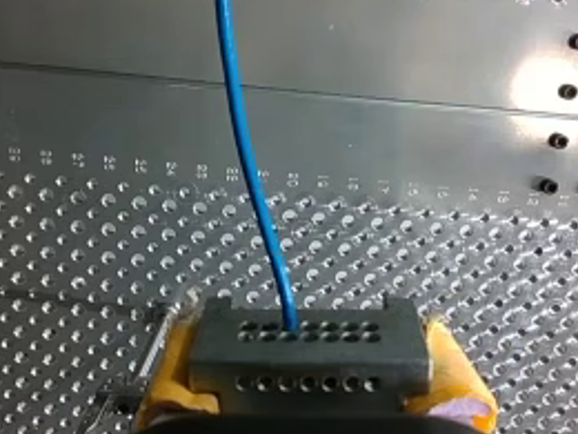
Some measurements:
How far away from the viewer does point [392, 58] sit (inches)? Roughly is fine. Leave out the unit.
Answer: 17
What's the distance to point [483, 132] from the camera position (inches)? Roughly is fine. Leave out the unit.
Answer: 17
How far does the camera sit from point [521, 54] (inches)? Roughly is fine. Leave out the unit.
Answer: 17
